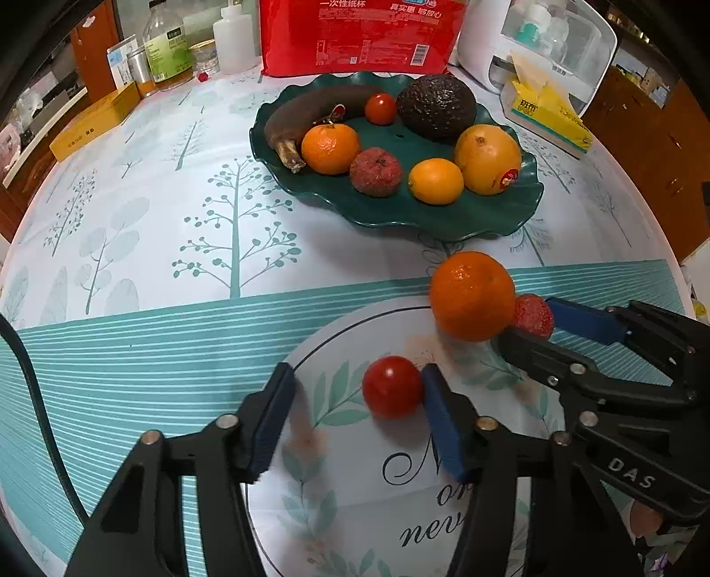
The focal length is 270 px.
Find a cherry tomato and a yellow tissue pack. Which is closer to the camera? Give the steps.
Cherry tomato: at (391, 387), depth ~ 10.7 cm
Yellow tissue pack: at (548, 116), depth ~ 22.7 cm
Comparison: 10.7 < 22.7
Answer: cherry tomato
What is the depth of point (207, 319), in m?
0.13
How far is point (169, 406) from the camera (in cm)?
11.1
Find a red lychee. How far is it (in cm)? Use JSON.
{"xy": [534, 315], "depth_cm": 11.8}
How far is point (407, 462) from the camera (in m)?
0.11
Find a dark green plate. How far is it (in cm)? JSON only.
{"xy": [443, 219], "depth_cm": 15.5}
